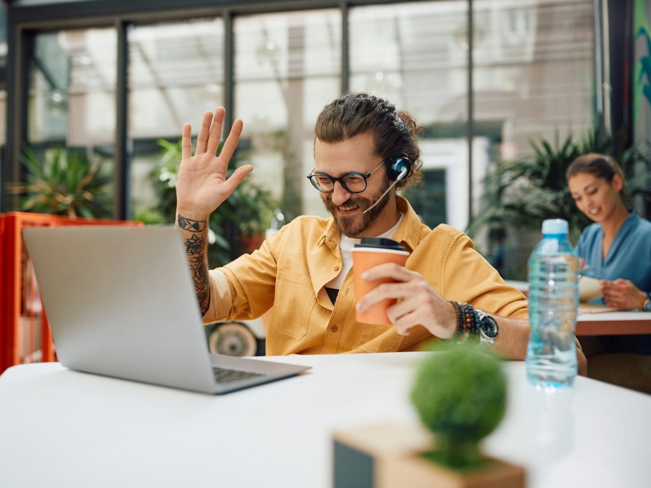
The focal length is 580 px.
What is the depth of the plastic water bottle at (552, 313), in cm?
103.4
